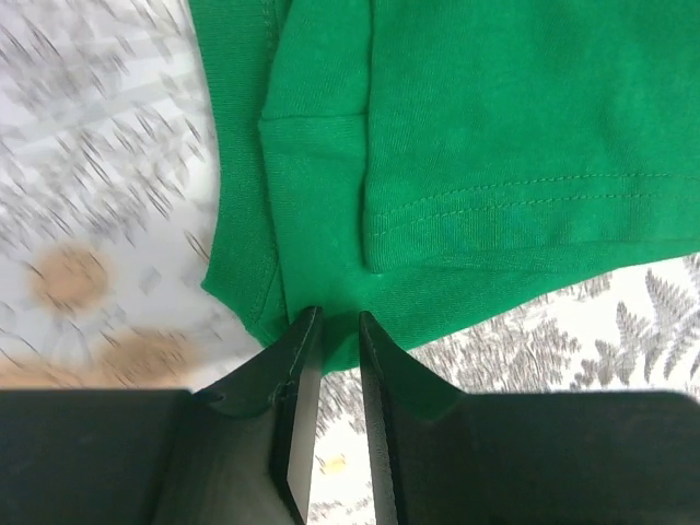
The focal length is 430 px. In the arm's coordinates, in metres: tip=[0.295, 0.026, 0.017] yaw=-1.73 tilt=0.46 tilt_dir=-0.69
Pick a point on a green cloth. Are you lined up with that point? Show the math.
Green cloth: at (439, 163)
Going straight down, the gripper lands at: (337, 317)
Gap right in the image ≈ 0.034 m
Gap up in the image ≈ 0.051 m
Image right, in the arm's axes = (cos(yaw), sin(yaw)) = (cos(-1.73), sin(-1.73)) = (-0.159, -0.987)
Image up, in the arm's axes = (-sin(yaw), cos(yaw)) = (0.987, -0.159)
Move = gap right * image right + gap up * image up = 0.034 * (-0.159, -0.987) + 0.051 * (0.987, -0.159) = (0.045, -0.042) m
New position = tip + move = (0.295, 0.026) + (0.045, -0.042) = (0.340, -0.016) m
Distance to move = sqrt(0.045^2 + (-0.042)^2) = 0.062 m
Lined up (within 0.02 m)? 0.062 >= 0.02, so no
